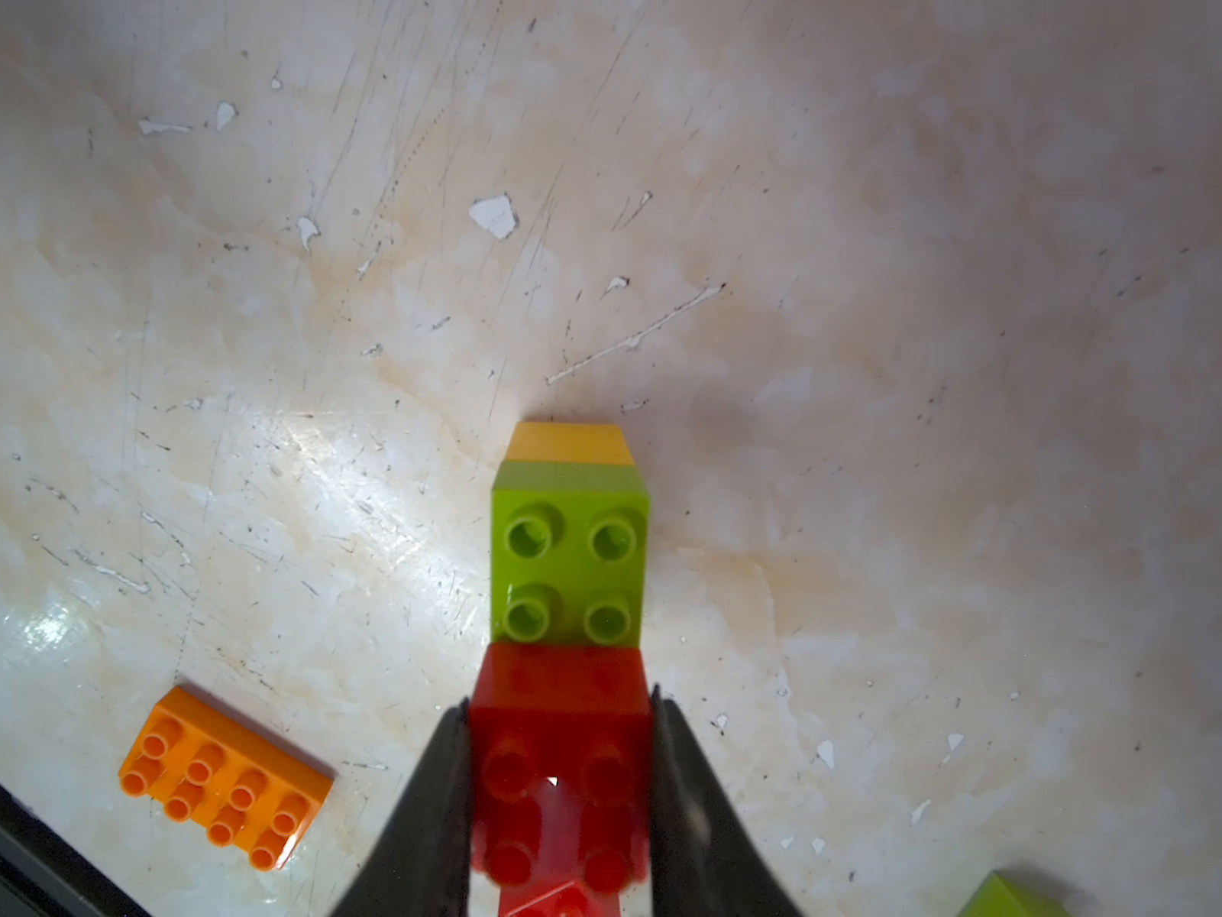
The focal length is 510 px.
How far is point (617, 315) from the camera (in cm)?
15.3
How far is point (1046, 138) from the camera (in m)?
0.143
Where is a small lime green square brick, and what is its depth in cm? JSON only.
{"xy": [568, 510], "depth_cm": 10.0}
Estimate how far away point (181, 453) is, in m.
0.163
